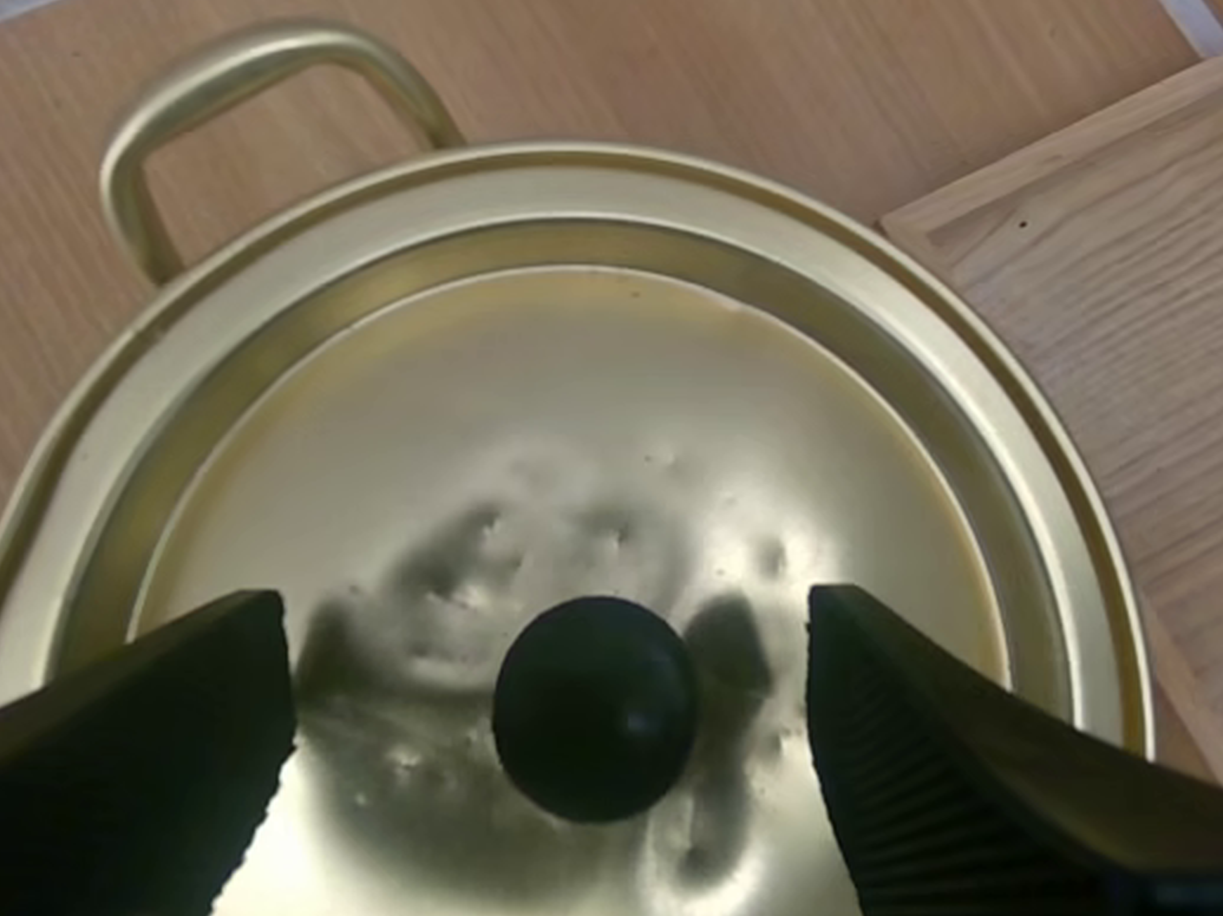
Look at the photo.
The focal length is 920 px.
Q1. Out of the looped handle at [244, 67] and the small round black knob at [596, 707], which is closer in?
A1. It's the small round black knob.

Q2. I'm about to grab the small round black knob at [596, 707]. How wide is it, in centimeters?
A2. I'd estimate 2.4 cm.

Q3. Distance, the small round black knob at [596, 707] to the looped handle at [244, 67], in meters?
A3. That's roughly 0.100 m.

